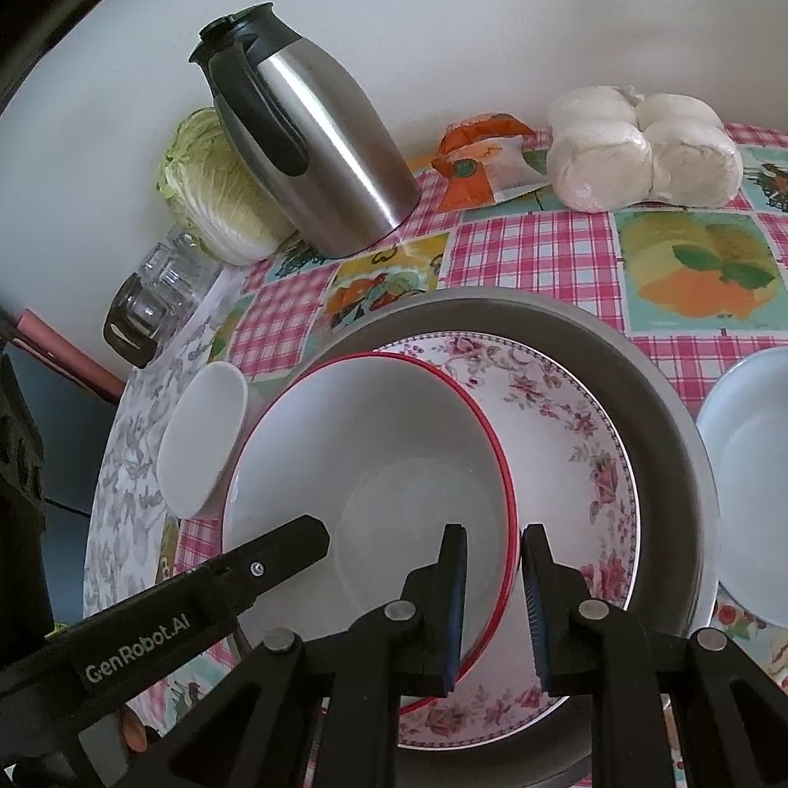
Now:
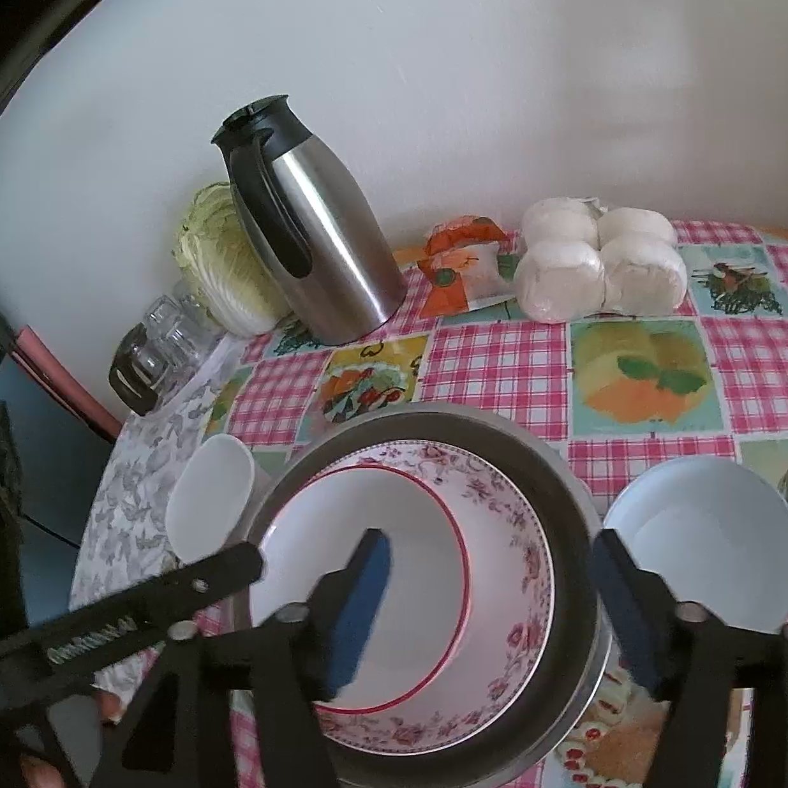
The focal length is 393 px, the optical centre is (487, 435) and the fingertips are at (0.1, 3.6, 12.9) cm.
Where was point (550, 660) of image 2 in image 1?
[634, 616]
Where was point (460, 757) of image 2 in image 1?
[521, 748]
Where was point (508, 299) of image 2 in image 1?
[540, 188]
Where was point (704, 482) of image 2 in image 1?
out of view
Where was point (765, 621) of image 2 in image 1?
out of view
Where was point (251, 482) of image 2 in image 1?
[244, 407]
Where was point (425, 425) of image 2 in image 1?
[453, 315]
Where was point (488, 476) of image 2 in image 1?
[539, 370]
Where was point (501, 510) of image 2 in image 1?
[558, 413]
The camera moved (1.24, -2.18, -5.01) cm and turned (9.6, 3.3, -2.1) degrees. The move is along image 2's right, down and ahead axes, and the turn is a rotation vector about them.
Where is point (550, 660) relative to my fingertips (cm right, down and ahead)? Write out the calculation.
Same point in image 1: (634, 616)
Lens distortion: too large to triangulate
Depth by eye ≈ 15.6 cm
Right of the camera ≈ 2.9 cm
Down from the camera ≈ 10.2 cm
From the fingertips = (right, down, depth) − fingertips = (2.9, 10.2, 15.6) − (0.1, 3.6, 12.9) = (2.8, 6.6, 2.7) cm
If I closed now, would that point be between the fingertips? no
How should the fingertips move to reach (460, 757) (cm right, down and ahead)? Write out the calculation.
Same point in image 1: (521, 748)
Lens distortion: too large to triangulate
Depth by eye ≈ 13.3 cm
Right of the camera ≈ -1.2 cm
Down from the camera ≈ 14.6 cm
From the fingertips = (right, down, depth) − fingertips = (-1.2, 14.6, 13.3) − (0.1, 3.6, 12.9) = (-1.3, 11.0, 0.4) cm
If I closed now, would that point be between the fingertips? no
